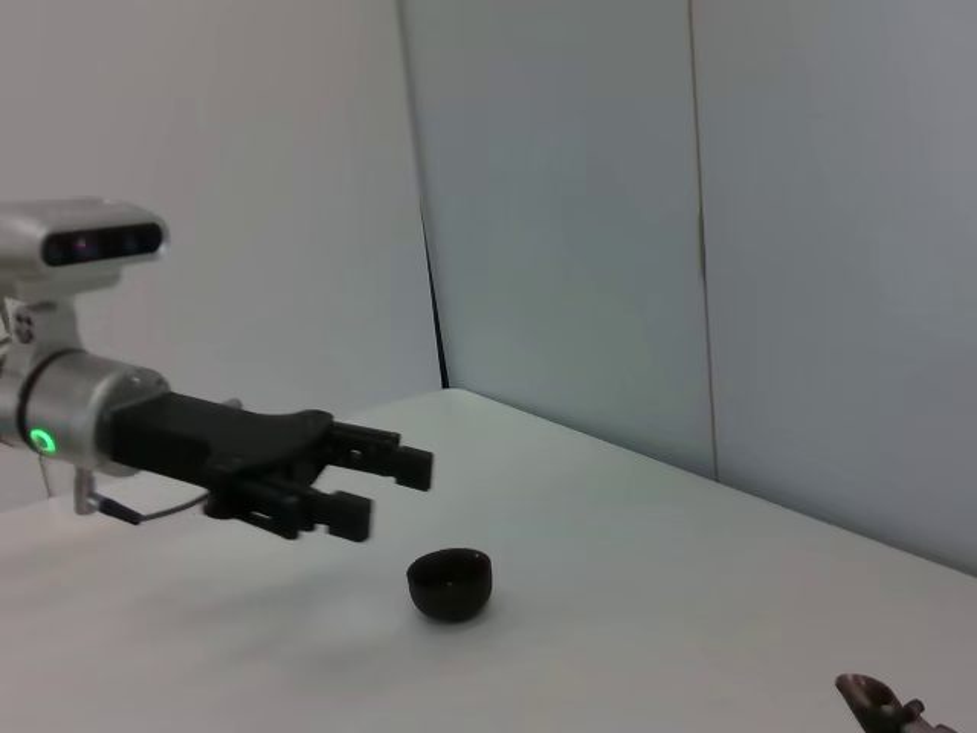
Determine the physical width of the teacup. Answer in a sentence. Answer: My estimate is 0.049 metres.
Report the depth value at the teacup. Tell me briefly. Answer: Maybe 0.549 metres.
